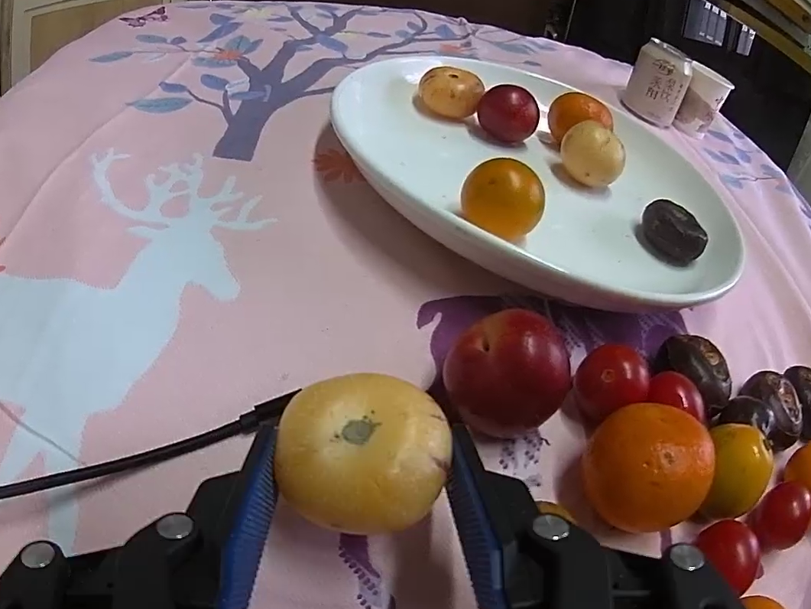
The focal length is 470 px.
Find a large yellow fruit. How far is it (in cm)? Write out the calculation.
Location: (365, 445)
Edges: (352, 533), (373, 373)
Size in pixels = √((373 - 352)² + (533 - 373)²) = 161 px
True size ≈ 3.8 cm
Depth = focal length · true size / size in pixels = 470 · 3.8 / 161 = 11.1 cm
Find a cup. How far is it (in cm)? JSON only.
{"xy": [709, 89], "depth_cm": 37.0}
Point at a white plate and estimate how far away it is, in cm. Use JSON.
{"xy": [582, 255], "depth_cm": 21.2}
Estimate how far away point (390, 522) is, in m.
0.099
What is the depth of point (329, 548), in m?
0.124
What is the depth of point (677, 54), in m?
0.352
